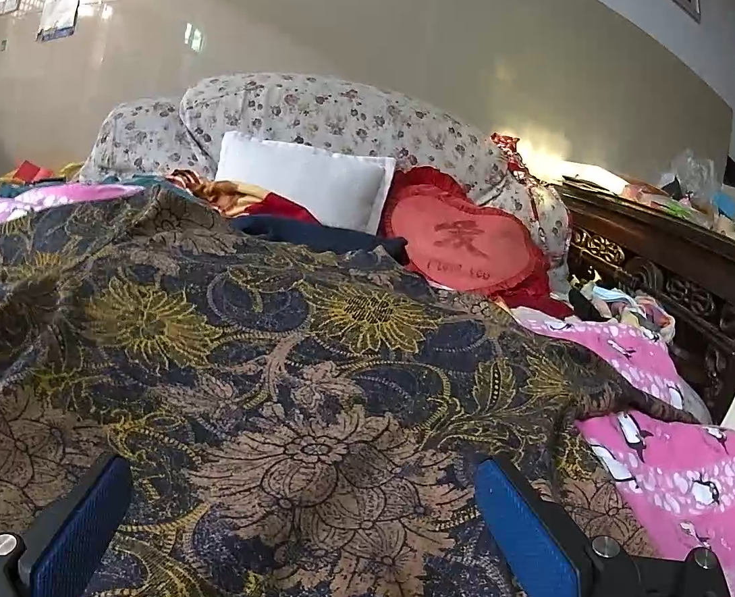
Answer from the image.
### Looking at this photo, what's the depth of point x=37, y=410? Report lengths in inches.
6.1

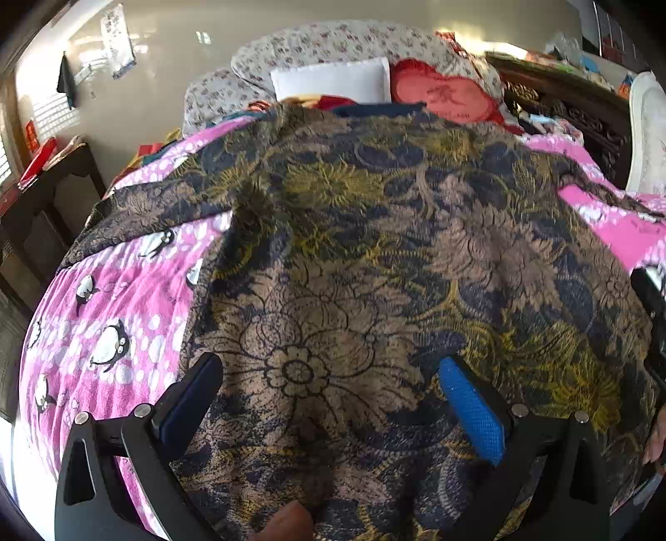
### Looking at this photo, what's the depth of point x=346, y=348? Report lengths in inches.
5.7

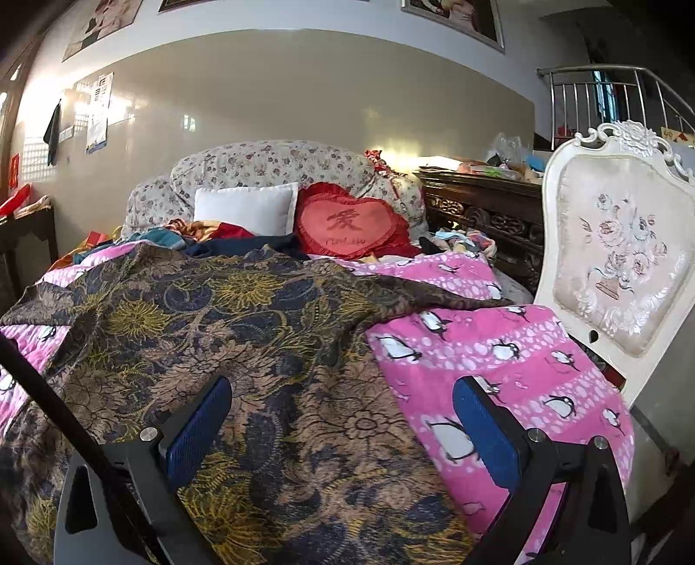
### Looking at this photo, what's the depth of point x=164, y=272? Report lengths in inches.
14.6

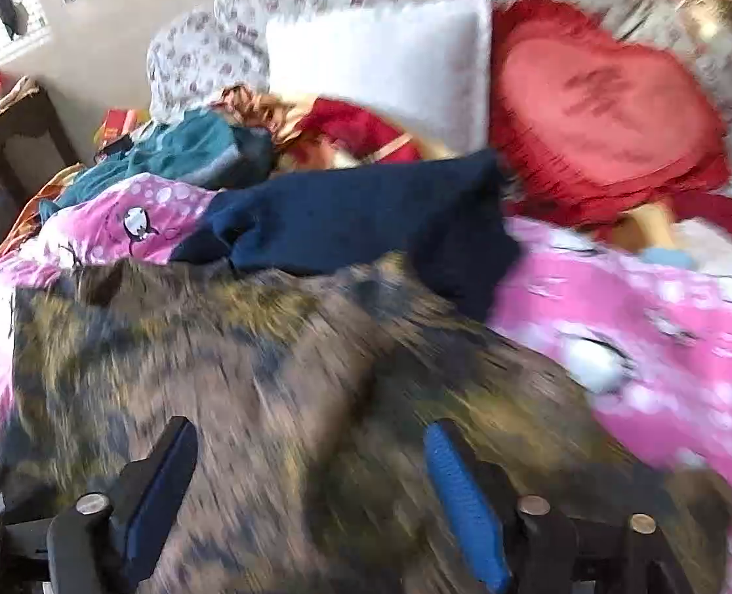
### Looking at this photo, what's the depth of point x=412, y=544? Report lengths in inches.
5.8

